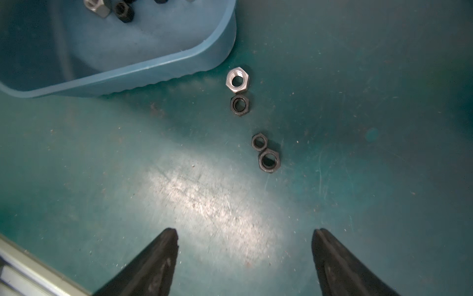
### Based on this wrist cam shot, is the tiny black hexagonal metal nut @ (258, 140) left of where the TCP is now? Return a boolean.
False

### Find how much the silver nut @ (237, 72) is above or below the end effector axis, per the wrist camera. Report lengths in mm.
Up by 73 mm

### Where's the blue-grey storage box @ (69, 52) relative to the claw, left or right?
Left

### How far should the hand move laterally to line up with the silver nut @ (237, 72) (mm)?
Left by 5 mm

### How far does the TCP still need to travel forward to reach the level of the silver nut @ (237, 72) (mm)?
~137 mm

